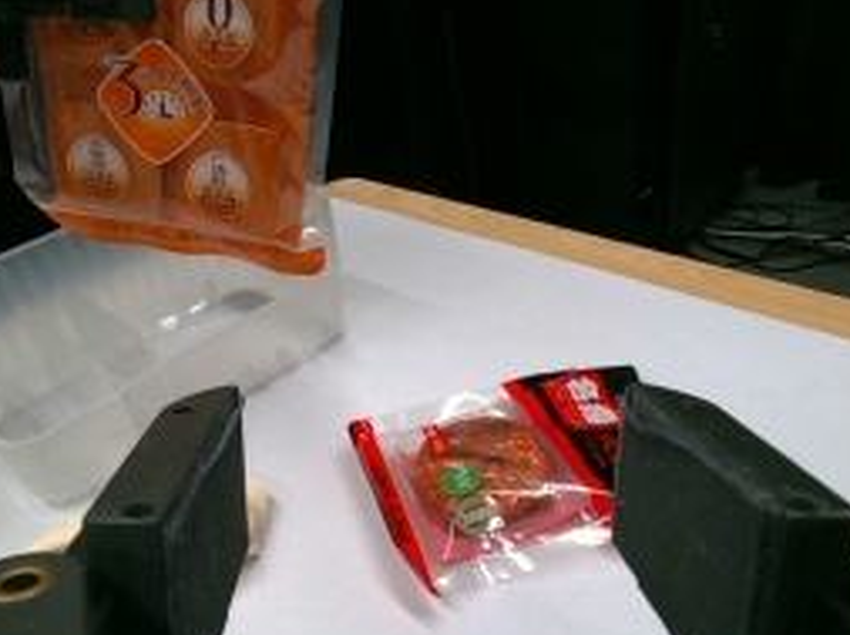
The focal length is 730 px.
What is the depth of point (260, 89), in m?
0.350
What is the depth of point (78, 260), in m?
0.467
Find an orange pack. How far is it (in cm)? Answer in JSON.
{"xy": [169, 109], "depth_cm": 36.4}
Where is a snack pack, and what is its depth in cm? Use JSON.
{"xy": [492, 461], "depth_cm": 32.3}
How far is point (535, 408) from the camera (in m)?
0.358
